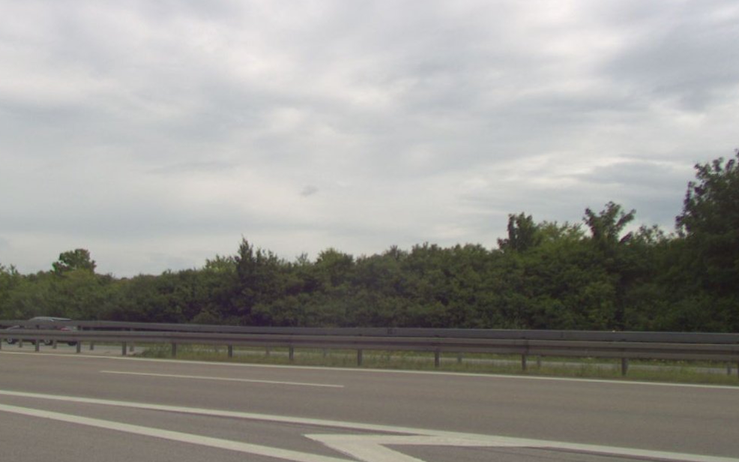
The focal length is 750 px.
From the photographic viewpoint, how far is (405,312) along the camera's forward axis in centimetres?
3897

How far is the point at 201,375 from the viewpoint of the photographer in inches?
623

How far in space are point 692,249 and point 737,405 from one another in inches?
1051

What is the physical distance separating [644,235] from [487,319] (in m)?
8.60

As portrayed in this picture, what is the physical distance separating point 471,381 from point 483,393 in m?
2.44

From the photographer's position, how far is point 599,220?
3889 centimetres

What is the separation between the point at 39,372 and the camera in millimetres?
16191

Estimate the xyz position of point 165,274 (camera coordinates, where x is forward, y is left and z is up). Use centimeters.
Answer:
(4988, 1402, -283)

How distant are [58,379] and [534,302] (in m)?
26.5

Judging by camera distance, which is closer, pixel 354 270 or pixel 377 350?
pixel 377 350

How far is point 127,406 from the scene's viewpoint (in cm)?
1022

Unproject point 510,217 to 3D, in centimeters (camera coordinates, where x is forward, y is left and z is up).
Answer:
(4175, -732, 65)

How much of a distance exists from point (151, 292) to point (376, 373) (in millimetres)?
32744

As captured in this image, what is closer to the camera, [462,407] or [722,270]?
[462,407]

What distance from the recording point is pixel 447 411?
1030 centimetres

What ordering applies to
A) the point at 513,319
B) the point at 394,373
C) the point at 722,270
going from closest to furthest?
the point at 394,373, the point at 722,270, the point at 513,319

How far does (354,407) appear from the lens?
10.5 meters

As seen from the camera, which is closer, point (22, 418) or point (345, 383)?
point (22, 418)

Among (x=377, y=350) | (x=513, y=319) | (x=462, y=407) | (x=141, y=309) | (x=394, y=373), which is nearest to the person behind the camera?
(x=462, y=407)

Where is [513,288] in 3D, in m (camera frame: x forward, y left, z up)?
(37.83, -6.83, -2.75)

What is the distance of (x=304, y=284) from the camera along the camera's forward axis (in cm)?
4281

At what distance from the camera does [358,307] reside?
39854 mm

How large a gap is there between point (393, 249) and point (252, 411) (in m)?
34.6
